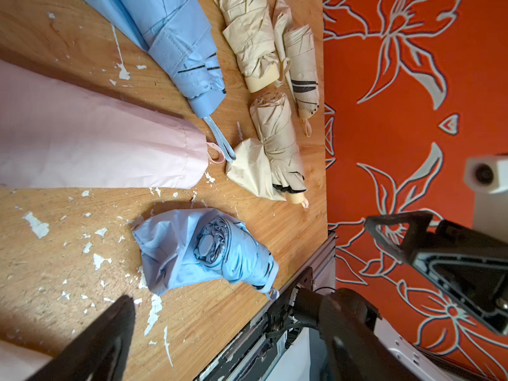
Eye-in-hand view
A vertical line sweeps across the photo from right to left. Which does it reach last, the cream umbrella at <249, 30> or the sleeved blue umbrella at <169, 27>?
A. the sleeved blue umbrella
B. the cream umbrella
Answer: A.
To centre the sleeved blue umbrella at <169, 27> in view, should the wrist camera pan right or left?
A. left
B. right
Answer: A.
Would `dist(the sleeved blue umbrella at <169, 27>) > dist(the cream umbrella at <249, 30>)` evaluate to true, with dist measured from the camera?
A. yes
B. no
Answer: B.
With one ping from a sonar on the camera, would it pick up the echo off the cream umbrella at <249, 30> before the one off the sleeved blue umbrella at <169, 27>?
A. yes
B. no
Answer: B.
